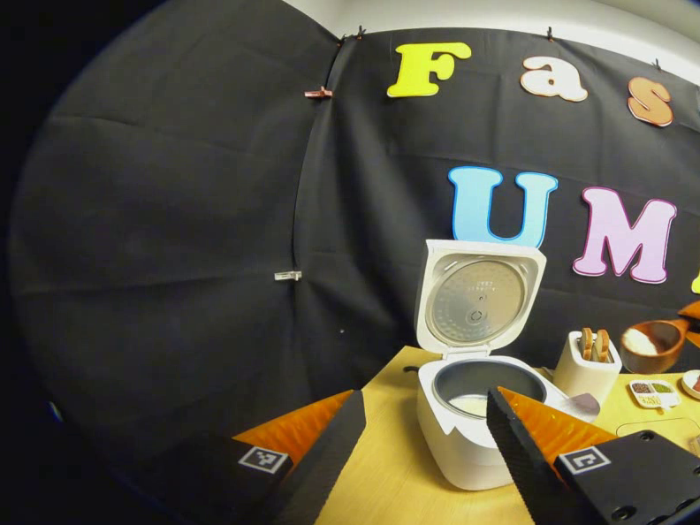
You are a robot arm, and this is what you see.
- The white chopstick holder at pixel <587, 368> — depth?
a) 72.2 centimeters
b) 37.8 centimeters
- b
- Depth estimate for the white rice cooker at pixel <465, 454>, please.
a) 48.5 centimeters
b) 192.3 centimeters
c) 24.4 centimeters
d) 96.6 centimeters
- c
- Who is nearer to the camera, the spot at <437, 363> or the spot at <263, 77>?
a) the spot at <437, 363>
b) the spot at <263, 77>
- a
- Roughly how far is the white rice cooker at pixel <465, 454> from the white chopstick holder at pixel <587, 368> in the actual scene?
a) 78.8 centimeters
b) 16.9 centimeters
c) 36.5 centimeters
d) 170.4 centimeters
- c
- How far back from the lens is the spot at <371, 244>?
a) 90.4 centimeters
b) 176.8 centimeters
- a
- Between the spot at <371, 244> and the spot at <314, 262>, what's the distance?
a) 45.1 centimeters
b) 21.7 centimeters
- b
- depth check: the spot at <452, 163> beyond the spot at <285, 283>?
a) Yes
b) No
- b
- Taking depth into account, what's the distance between the spot at <437, 363> and the spot at <452, 163>?
a) 110.1 centimeters
b) 65.3 centimeters
- b
